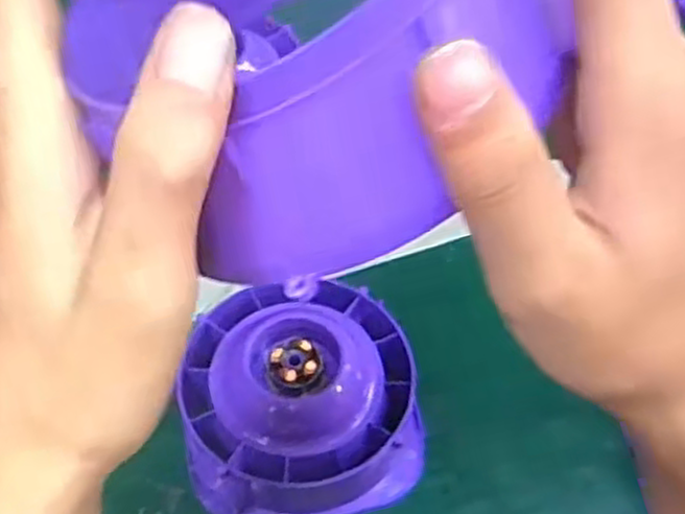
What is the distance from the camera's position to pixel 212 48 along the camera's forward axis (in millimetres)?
155

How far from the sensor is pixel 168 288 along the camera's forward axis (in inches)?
6.46

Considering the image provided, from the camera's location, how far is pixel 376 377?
42.4 cm

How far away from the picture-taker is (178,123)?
152 mm

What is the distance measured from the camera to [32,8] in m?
0.195

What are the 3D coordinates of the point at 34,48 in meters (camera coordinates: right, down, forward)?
(-0.073, -0.047, 0.193)

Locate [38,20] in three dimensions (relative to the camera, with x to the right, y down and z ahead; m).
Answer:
(-0.072, -0.054, 0.195)

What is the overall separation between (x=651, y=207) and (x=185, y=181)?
105 mm

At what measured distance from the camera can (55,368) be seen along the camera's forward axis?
0.175m

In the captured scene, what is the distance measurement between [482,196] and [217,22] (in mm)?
63

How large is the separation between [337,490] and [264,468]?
0.181ft

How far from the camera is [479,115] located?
16.5 centimetres

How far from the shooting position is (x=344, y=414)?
41.4cm

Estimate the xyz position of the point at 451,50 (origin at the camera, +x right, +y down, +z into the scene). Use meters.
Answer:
(0.020, -0.037, 0.161)

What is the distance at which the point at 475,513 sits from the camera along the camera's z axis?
1.424 ft
